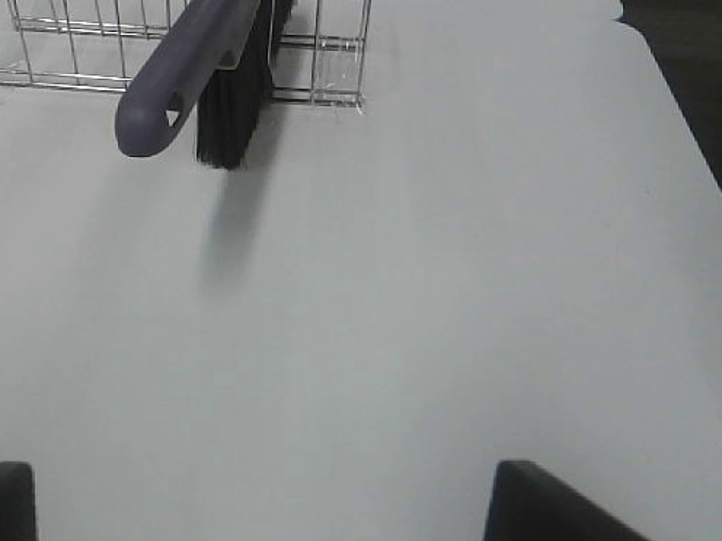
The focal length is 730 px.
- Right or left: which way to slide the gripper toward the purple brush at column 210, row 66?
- Left
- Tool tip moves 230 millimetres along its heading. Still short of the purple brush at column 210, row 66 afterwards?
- Yes
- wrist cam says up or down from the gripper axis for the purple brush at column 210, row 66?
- Up
